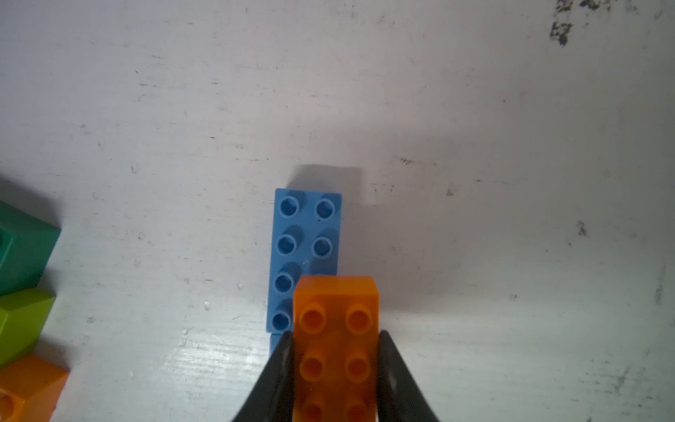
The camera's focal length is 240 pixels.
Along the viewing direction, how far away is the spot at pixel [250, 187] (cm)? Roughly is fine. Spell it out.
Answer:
Thirteen centimetres.
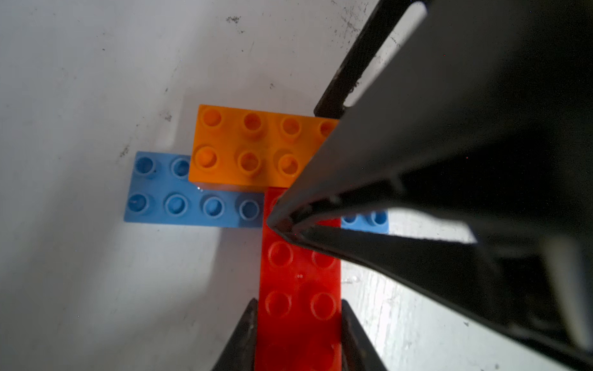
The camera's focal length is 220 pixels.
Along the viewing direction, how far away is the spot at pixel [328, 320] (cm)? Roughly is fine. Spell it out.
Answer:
Eight centimetres.
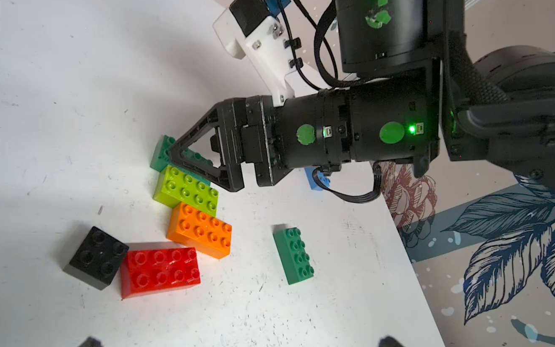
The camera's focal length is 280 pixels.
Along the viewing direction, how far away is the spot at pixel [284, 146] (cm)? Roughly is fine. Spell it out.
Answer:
Twenty-four centimetres.
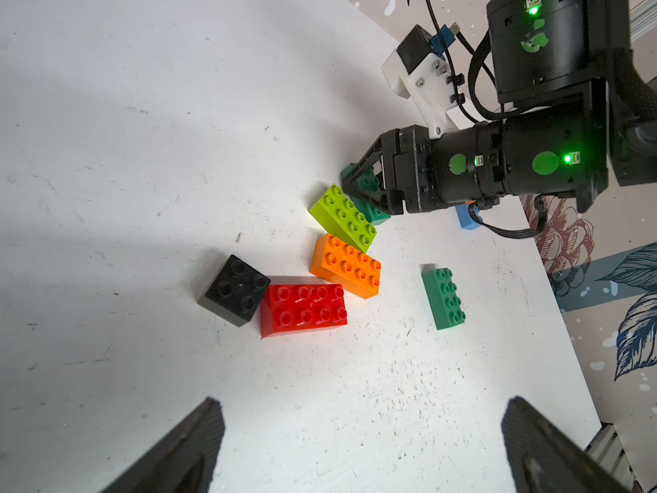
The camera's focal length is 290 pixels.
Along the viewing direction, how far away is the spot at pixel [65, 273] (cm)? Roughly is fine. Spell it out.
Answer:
Seventeen centimetres.
